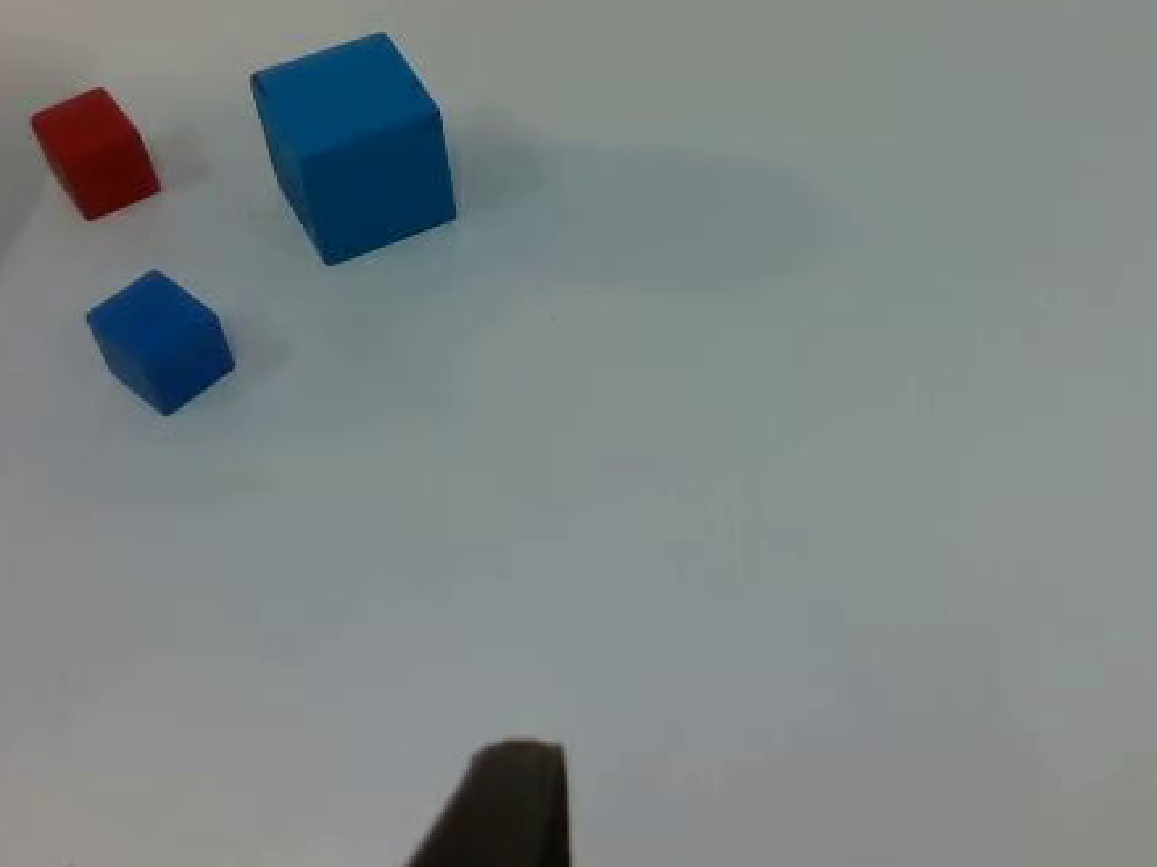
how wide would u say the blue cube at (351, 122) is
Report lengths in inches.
Side to side, the width of the blue cube at (351, 122) is about 2.3 inches.
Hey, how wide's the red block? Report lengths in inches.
Side to side, the width of the red block is about 1.2 inches.
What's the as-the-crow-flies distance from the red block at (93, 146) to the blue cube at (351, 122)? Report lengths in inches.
The straight-line distance between the red block at (93, 146) and the blue cube at (351, 122) is 3.9 inches.
